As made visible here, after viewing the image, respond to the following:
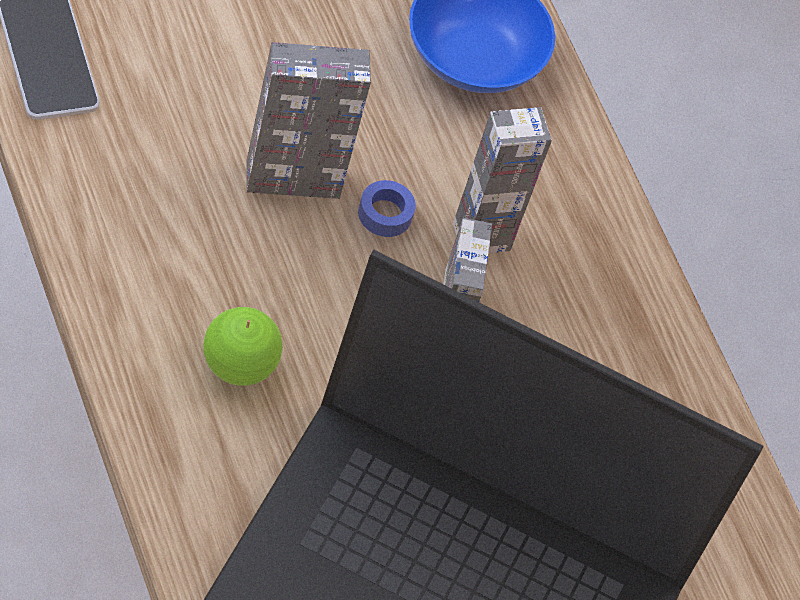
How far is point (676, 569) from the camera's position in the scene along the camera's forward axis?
2.23m

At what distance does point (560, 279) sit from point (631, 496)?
300 mm

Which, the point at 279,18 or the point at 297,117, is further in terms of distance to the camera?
the point at 279,18

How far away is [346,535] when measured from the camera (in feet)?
7.28

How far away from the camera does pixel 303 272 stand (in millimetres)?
2375

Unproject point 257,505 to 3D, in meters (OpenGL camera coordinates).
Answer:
(-0.124, -0.179, -2.235)

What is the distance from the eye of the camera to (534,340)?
210.5 cm

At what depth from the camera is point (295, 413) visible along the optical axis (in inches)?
90.24

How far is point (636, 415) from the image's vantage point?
6.938ft

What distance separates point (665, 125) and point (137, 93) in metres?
1.23

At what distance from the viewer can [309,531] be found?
2.22m

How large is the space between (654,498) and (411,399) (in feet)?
0.74

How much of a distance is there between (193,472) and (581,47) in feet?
4.87

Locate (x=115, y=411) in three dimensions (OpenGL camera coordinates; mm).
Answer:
(-250, -98, -2261)

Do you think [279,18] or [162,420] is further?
[279,18]

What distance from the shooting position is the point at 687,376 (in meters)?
2.39

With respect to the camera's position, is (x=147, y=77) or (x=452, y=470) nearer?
(x=452, y=470)

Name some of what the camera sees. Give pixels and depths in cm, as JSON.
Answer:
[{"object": "laptop", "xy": [483, 468], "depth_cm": 225.1}, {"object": "bowl", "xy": [483, 41], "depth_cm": 255.5}]
